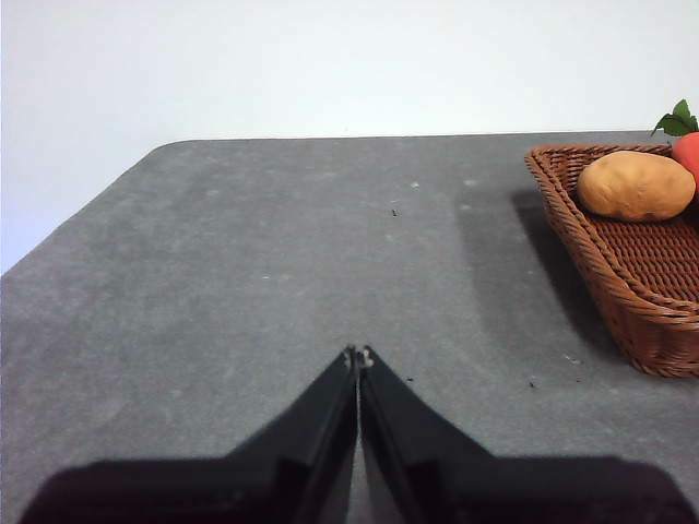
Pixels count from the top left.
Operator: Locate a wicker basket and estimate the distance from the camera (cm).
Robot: column 644, row 307, 26.2 cm
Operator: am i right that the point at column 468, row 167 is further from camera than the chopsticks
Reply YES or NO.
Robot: I don't see the chopsticks anywhere in the frame.
